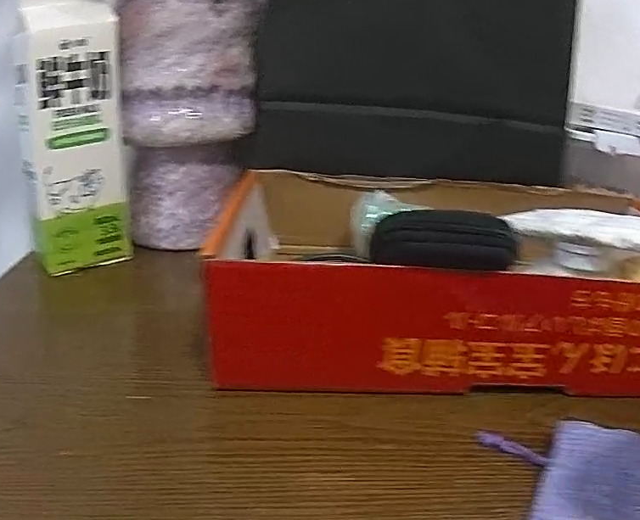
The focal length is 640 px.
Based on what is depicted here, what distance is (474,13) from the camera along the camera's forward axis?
0.47m

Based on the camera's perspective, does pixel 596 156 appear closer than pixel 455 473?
No

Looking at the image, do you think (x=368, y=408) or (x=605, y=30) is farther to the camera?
(x=605, y=30)

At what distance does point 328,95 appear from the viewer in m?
0.50

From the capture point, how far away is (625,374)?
1.025 ft

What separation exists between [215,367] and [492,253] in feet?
0.48

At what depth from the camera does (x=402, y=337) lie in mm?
304

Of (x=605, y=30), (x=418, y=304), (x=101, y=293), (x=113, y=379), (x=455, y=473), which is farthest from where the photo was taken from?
(x=605, y=30)

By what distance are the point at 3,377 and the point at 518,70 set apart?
0.43m

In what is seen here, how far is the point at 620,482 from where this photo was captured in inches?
9.37

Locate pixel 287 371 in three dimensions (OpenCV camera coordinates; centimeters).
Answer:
(-1.6, 5.5, 31.2)

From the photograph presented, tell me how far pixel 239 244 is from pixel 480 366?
0.525 ft

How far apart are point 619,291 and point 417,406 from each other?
119 mm

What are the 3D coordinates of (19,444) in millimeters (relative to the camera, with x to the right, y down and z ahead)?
(-145, 82, 269)

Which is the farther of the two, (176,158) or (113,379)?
(176,158)

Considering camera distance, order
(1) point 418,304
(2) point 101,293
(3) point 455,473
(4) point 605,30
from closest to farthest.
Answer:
1. (3) point 455,473
2. (1) point 418,304
3. (2) point 101,293
4. (4) point 605,30

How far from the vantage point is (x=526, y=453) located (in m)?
0.27

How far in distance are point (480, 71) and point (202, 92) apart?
0.720ft

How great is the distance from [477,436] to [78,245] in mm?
350

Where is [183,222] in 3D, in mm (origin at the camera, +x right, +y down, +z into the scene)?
(-115, -34, 530)

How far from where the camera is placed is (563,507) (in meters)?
0.23

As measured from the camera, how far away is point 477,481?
25.2 cm

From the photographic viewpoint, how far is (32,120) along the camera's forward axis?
43.9cm
